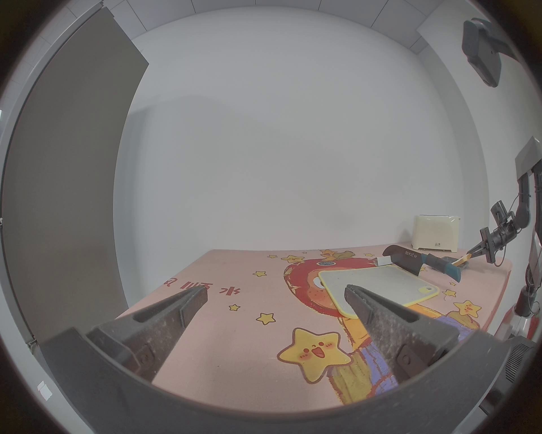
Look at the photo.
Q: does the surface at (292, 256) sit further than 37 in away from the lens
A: No.
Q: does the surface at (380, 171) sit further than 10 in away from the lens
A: Yes.
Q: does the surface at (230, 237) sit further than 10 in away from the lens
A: Yes.
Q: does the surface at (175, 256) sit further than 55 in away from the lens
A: No.
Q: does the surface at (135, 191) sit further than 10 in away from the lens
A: Yes.
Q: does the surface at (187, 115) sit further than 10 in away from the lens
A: Yes.
